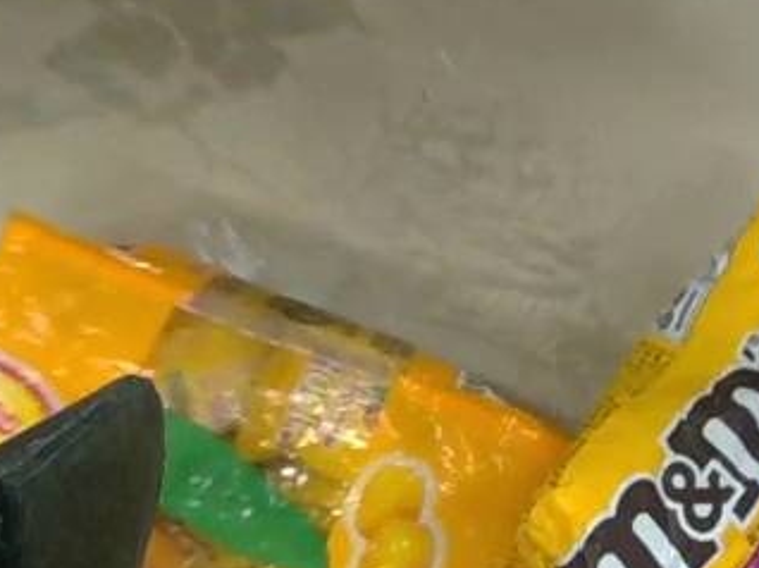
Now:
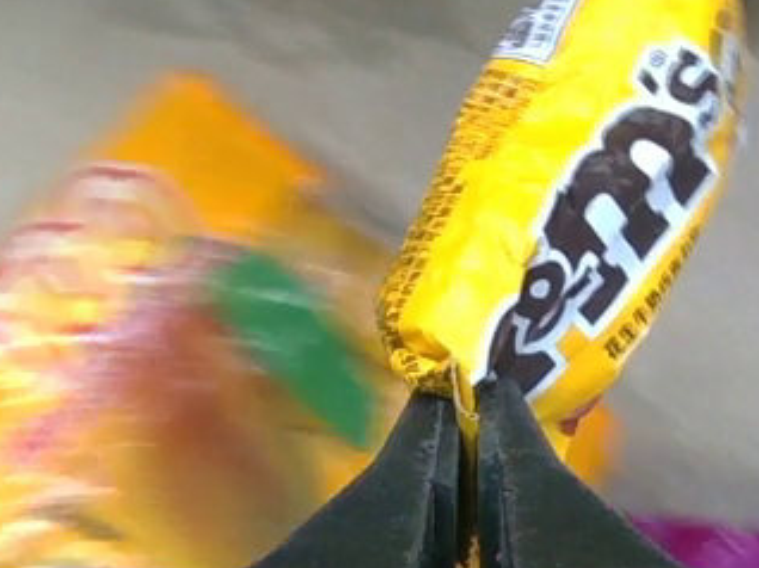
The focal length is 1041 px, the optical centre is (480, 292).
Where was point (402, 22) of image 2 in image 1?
[281, 25]
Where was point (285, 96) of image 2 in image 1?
[178, 155]
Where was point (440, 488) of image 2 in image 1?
on the gripper
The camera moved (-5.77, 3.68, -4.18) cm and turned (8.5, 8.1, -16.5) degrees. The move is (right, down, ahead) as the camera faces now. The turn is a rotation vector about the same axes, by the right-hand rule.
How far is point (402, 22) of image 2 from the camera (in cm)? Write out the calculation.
Same point in image 1: (281, 25)
Lens distortion: small
Corrected for the turn = (281, 25) rotated by (-8.5, -8.1, 16.5) degrees = (197, 111)
Disparity in x = 197 - 402 = -205 px
Pixels from centre = 197 - 480 = -283 px
Depth = (focal length * move right - pixels from centre * move ahead) / disparity = (1041 * (-5.77) - (-283) * (-4.18)) / (-205) = (-6006.57 - 1182.94) / (-205) = -7189.51 / (-205) = 35.1 cm
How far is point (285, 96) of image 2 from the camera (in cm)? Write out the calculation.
Same point in image 1: (178, 155)
Lens distortion: small
Corrected for the turn = (178, 155) rotated by (-8.5, -8.1, 16.5) degrees = (50, 201)
Disparity in x = 50 - 285 = -235 px
Pixels from centre = 50 - 480 = -430 px
Depth = (focal length * move right - pixels from centre * move ahead) / disparity = (1041 * (-5.77) - (-430) * (-4.18)) / (-235) = (-6006.57 - 1797.4) / (-235) = -7803.97 / (-235) = 33.2 cm
